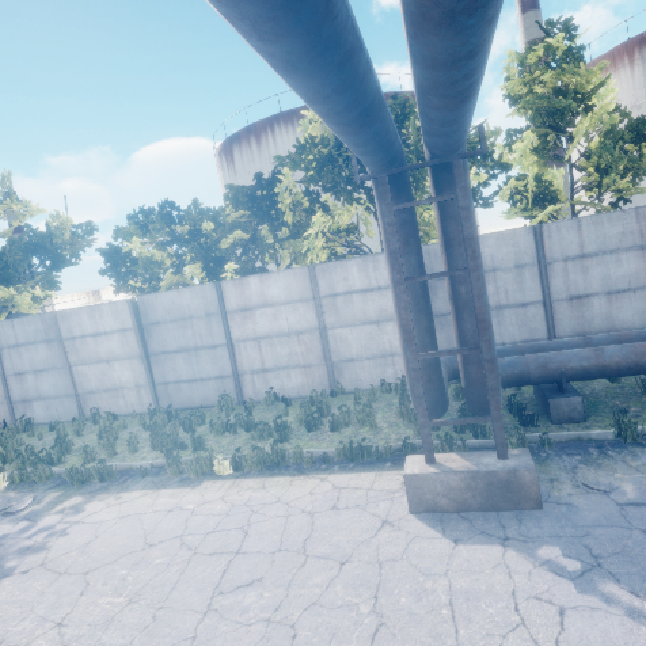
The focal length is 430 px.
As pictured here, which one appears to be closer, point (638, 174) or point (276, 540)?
point (276, 540)

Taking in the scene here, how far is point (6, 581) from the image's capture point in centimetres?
675

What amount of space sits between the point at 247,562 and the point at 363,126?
5588 millimetres

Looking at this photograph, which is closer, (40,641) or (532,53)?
(40,641)

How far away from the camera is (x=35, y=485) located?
395 inches

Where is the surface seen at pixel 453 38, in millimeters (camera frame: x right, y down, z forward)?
(722, -1570, 2262)

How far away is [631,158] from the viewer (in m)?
13.1

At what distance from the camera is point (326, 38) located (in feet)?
7.05

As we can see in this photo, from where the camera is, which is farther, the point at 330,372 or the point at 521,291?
the point at 330,372

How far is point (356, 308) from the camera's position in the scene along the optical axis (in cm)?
1185

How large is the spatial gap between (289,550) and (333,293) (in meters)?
7.03

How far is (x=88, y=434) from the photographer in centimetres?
1323

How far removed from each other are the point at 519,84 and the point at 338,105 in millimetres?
16641

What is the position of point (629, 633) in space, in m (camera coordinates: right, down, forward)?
(2.74, 2.75, 4.01)

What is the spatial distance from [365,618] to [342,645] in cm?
37

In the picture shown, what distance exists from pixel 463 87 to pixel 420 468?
5.03 meters

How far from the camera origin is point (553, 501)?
19.7 feet

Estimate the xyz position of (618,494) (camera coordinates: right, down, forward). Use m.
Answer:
(3.93, 2.26, 5.84)

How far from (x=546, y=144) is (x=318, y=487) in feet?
46.5

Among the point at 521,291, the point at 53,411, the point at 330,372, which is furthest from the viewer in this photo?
the point at 53,411

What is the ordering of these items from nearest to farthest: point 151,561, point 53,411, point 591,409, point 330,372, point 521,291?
point 151,561 < point 591,409 < point 521,291 < point 330,372 < point 53,411

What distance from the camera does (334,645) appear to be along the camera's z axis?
14.9 feet

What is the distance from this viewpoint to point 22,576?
680cm
